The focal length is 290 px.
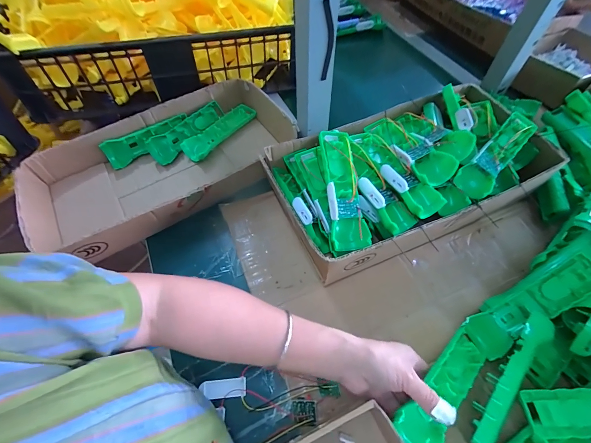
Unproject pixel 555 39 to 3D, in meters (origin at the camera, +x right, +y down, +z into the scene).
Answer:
(0.638, -0.447, 0.720)

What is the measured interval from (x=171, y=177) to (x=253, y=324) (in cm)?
36.5

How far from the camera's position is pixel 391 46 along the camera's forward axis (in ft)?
3.290

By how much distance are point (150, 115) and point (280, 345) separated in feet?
1.597

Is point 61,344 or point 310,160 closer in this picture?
point 61,344

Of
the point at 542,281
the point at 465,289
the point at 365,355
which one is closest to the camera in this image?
the point at 365,355

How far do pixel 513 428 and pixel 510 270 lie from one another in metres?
0.213

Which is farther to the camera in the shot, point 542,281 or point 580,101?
point 580,101

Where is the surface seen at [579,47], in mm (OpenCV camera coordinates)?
(719, -442, 743)

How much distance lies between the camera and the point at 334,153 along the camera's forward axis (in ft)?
1.297

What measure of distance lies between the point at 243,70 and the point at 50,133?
0.617 meters

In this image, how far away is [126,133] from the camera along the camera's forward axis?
55.1 cm

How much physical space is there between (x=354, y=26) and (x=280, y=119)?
43.4cm

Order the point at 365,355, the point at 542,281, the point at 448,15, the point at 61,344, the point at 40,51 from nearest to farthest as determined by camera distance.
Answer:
1. the point at 61,344
2. the point at 365,355
3. the point at 542,281
4. the point at 40,51
5. the point at 448,15

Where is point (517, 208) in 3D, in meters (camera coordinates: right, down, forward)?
(0.374, -0.022, 0.493)

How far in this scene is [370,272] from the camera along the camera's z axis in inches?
16.99

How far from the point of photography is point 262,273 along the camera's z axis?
1.428 feet

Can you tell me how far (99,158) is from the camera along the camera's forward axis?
0.541 meters

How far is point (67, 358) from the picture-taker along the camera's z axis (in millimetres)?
217

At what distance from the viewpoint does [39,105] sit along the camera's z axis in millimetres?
550

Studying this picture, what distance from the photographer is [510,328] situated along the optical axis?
0.366m

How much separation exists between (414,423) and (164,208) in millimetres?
410

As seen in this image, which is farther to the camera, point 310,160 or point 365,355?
point 310,160
